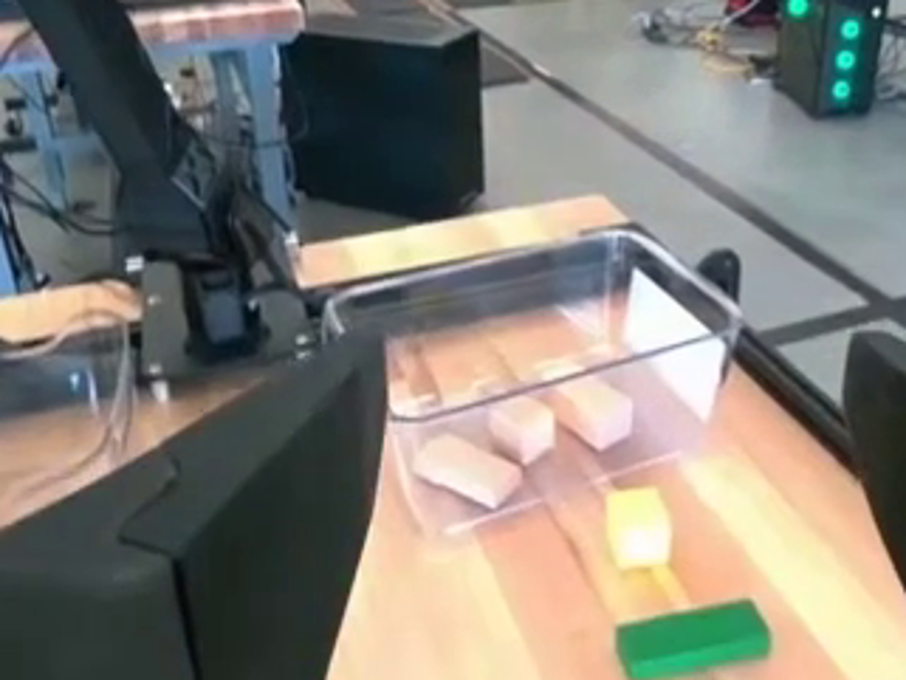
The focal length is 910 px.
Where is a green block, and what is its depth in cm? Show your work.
Pixel: (684, 641)
Opposite edges: (618, 657), (767, 625)
Span in pixels = √((767 − 618)² + (657 − 625)²) = 152 px
Physical span ≈ 7.9 cm
Distance from the camera = focal length × physical span / span in pixels = 910 × 7.9 / 152 = 47.3 cm
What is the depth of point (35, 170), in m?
2.348
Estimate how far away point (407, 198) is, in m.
2.703
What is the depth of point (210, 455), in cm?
7.6
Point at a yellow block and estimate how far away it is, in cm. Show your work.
Pixel: (636, 506)
Opposite edges: (639, 489), (639, 568)
Span in pixels = 568 − 489 = 79 px
Physical span ≈ 4.3 cm
Distance from the camera = focal length × physical span / span in pixels = 910 × 4.3 / 79 = 49.5 cm
